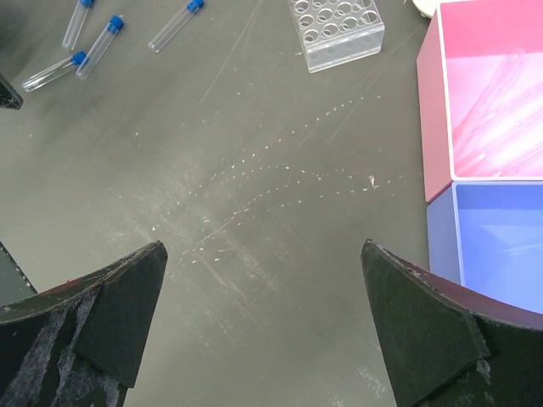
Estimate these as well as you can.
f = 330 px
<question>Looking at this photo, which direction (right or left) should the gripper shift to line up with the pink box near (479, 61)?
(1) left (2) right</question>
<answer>2</answer>
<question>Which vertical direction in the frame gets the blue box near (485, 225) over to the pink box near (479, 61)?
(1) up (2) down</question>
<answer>1</answer>
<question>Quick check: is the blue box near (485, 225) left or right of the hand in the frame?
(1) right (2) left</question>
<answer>1</answer>
